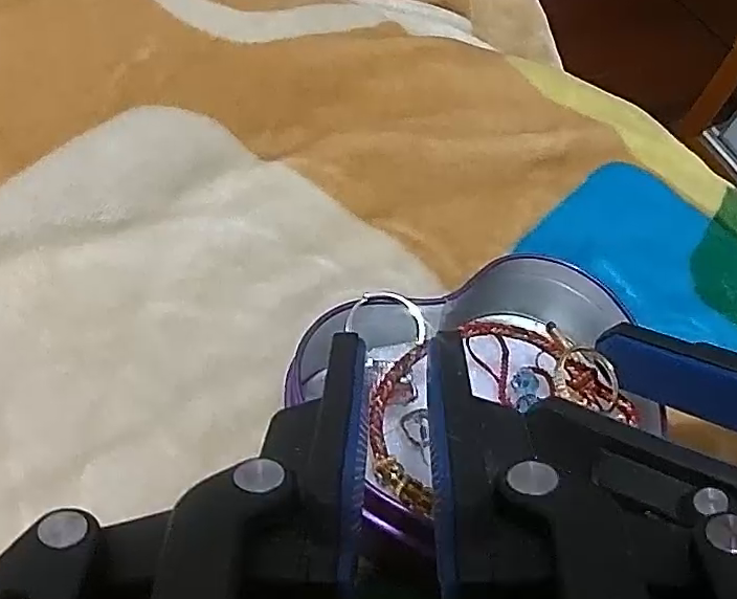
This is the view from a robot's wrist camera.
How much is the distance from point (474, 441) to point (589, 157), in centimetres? 20.0 centimetres
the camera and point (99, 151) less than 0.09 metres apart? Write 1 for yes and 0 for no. 0
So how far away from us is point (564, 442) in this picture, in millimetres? 133 millimetres
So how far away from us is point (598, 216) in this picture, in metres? 0.242 metres
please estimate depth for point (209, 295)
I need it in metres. 0.194 metres
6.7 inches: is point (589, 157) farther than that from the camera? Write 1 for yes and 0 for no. 1
